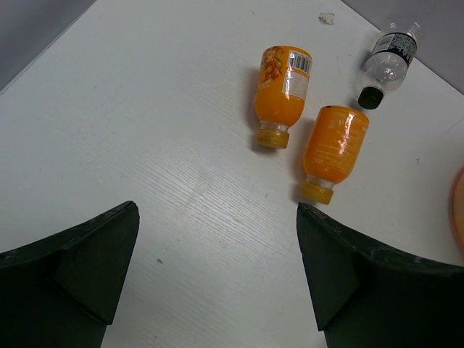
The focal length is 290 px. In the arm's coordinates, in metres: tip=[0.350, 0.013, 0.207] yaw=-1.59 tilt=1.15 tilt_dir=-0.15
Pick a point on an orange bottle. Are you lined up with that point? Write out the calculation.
Orange bottle: pixel (286, 64)
Where the gripper would land if lowered vertically: (176, 230)
Error right in the image: about 0.109 m
Error up in the image: about 0.186 m
Image right, in the arm's axes = (cos(yaw), sin(yaw)) = (cos(-1.59), sin(-1.59)) = (-0.019, -1.000)
Image up, in the arm's axes = (-sin(yaw), cos(yaw)) = (1.000, -0.019)
Move = error right * image right + error up * image up = 0.109 * (-0.019, -1.000) + 0.186 * (1.000, -0.019) = (0.184, -0.113) m
New position = tip + move = (0.350, 0.013) + (0.184, -0.113) = (0.534, -0.100) m
Distance to move = sqrt(0.184^2 + (-0.113)^2) = 0.216 m
Lined up (within 0.02 m)? 0.216 >= 0.02, so no
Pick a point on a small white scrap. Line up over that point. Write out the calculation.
Small white scrap: pixel (326, 18)
Where the gripper would land if lowered vertically: (176, 230)
Error right in the image: about 0.219 m
Error up in the image: about 0.334 m
Image right, in the arm's axes = (cos(yaw), sin(yaw)) = (cos(-1.59), sin(-1.59)) = (-0.019, -1.000)
Image up, in the arm's axes = (-sin(yaw), cos(yaw)) = (1.000, -0.019)
Move = error right * image right + error up * image up = 0.219 * (-0.019, -1.000) + 0.334 * (1.000, -0.019) = (0.330, -0.225) m
New position = tip + move = (0.350, 0.013) + (0.330, -0.225) = (0.680, -0.212) m
Distance to move = sqrt(0.330^2 + (-0.225)^2) = 0.399 m
Lined up before moving (within 0.02 m)? 0.399 >= 0.02, so no
